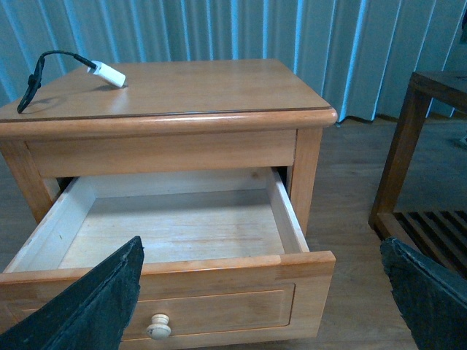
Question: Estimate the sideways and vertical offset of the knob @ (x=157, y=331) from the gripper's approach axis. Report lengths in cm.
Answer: 8.7cm left / 21.5cm down

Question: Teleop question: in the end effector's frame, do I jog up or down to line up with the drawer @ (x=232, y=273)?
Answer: down

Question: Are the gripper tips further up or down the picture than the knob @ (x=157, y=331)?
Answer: up

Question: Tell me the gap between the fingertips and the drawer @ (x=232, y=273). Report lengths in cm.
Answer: 19.9cm

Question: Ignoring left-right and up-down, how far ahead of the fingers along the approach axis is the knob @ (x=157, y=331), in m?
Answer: 0.101m

